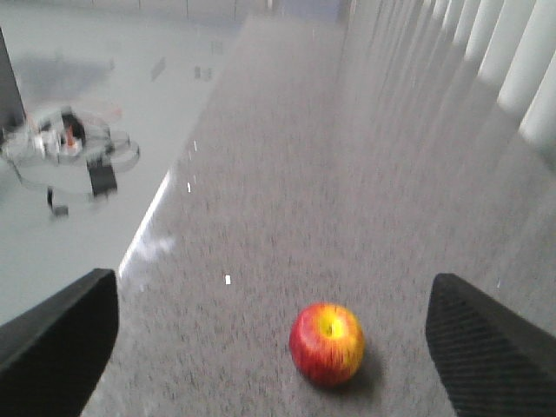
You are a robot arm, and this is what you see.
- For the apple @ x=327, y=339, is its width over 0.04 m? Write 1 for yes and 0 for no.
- 1
